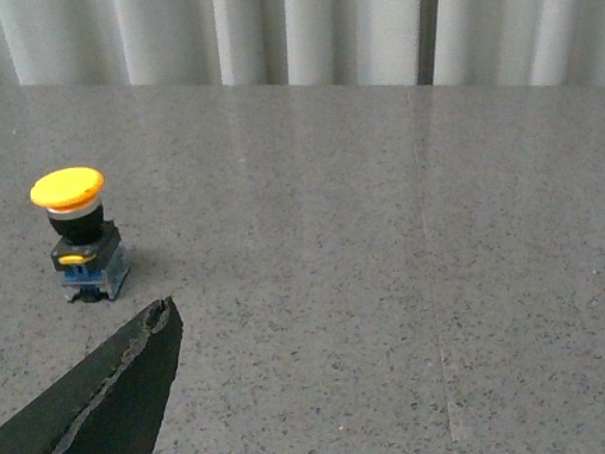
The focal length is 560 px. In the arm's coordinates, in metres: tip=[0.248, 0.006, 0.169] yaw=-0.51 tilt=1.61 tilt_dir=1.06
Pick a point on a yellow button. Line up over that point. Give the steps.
Yellow button: at (74, 237)
Spot straight below the gripper: below the picture
Offset right in the picture ≈ -0.169 m
Offset up in the picture ≈ 0.194 m
Picture right, in the arm's axes = (cos(yaw), sin(yaw)) = (cos(-0.51), sin(-0.51)) = (0.873, -0.488)
Picture up, in the arm's axes = (-sin(yaw), cos(yaw)) = (0.488, 0.873)
Move = offset right × picture right + offset up × picture up = -0.169 × (0.873, -0.488) + 0.194 × (0.488, 0.873) = (-0.053, 0.252) m
Target = tip + move = (0.248, 0.006) + (-0.053, 0.252) = (0.195, 0.258) m
Distance to move = √((-0.053)² + 0.252²) = 0.258 m
Lined up already (within 0.02 m)? 0.258 ≥ 0.02, so no
